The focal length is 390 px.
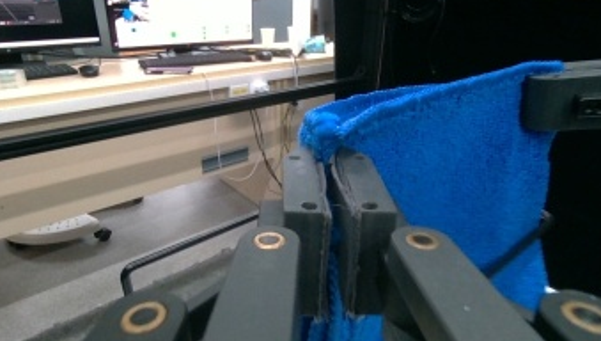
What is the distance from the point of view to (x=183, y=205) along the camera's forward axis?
1.92 m

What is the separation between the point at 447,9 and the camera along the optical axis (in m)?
1.31

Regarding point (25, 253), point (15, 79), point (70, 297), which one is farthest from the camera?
point (25, 253)

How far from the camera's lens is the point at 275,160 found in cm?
168.9

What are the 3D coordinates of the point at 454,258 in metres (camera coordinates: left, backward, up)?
(-0.026, -0.066, -0.015)

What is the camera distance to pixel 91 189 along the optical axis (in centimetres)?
123.9

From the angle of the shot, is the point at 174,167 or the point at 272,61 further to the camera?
the point at 272,61

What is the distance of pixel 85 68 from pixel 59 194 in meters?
0.42

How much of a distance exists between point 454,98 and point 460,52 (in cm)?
134.2

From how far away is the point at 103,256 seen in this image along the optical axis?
5.050ft

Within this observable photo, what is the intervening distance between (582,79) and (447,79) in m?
1.35

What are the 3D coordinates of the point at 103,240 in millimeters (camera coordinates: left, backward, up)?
(849, -1628, -302)

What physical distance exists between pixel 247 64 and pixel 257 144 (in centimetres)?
32.7

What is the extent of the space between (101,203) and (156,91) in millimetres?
426

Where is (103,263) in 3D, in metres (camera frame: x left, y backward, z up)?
(0.783, -1.502, -0.370)

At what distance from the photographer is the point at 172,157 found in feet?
4.54

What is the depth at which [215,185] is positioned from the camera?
6.933ft

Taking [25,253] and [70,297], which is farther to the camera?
[25,253]

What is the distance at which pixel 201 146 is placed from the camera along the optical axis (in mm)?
1442

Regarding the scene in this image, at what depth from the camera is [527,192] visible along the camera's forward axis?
179 millimetres

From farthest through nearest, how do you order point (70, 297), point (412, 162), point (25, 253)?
point (25, 253), point (70, 297), point (412, 162)

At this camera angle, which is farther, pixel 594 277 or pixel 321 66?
pixel 321 66

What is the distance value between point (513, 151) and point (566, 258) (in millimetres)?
1319
